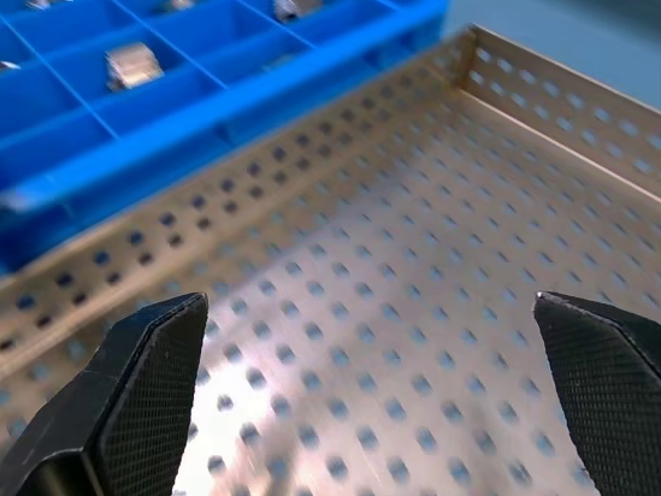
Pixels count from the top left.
In this picture, how far from the camera is the surface at (618, 288)? Tell me briefly.
It's about 21.2 centimeters away.
Camera distance of the surface at (579, 326)? Tell me briefly.
Maybe 8.7 centimeters.
Guess how far the surface at (335, 118) is from the lens. Tell me briefly.
About 23.6 centimeters.
I'd like the distance from the camera to the surface at (152, 490). Tell me briefly.
About 6.7 centimeters from the camera.
What distance is the surface at (446, 54) from the camera at? Tell me briefly.
Looks like 26.9 centimeters.
What distance is there between the surface at (152, 490) and the surface at (579, 326)? Tell me briefly.
Straight line: 7.7 centimeters.
Estimate how far from the lens the surface at (436, 6) is. Tell me briefly.
25.5 centimeters.
Checking: how far is the surface at (34, 285) from my camera right now? Tell me briefly.
I'd estimate 16.8 centimeters.
